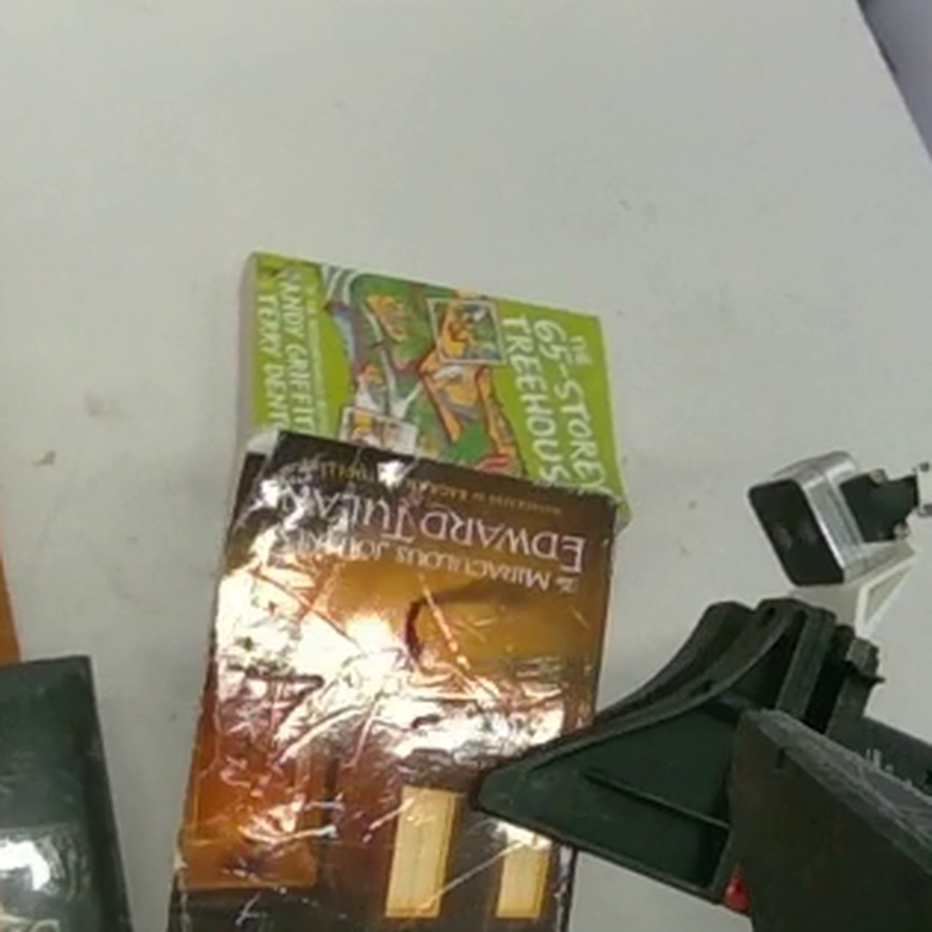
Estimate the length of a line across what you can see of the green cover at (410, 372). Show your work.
Actual size ~ 19.7 cm
Edges: (247, 340), (611, 413)
Size in pixels = sqrt((611 - 247)**2 + (413 - 340)**2) = 371 px
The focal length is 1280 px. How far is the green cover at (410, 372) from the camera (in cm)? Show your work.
Distance from the camera = focal length * actual size / size in pixels = 1280 * 19.7 / 371 = 68.0 cm
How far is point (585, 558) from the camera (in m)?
0.419
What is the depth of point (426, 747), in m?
0.401
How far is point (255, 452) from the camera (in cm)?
39.4
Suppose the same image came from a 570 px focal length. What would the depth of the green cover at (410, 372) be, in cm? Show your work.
Distance from the camera = focal length * actual size / size in pixels = 570 * 19.7 / 371 = 30.3 cm
